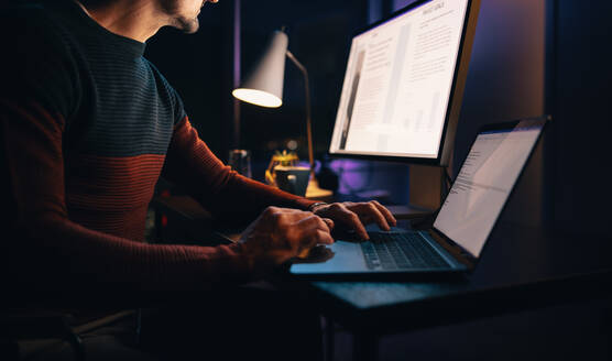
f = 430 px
Need depth of the laptop screen near (485, 184) from the camera.
Answer:
The depth is 590 millimeters.
Along the viewing direction, how far away is the laptop keyboard?
Answer:
The laptop keyboard sits about 564 millimeters away.
Tell me how far it is between the laptop screen near (485, 184) and the laptop keyboard near (401, 252).
Answer:
About 152 millimeters apart.
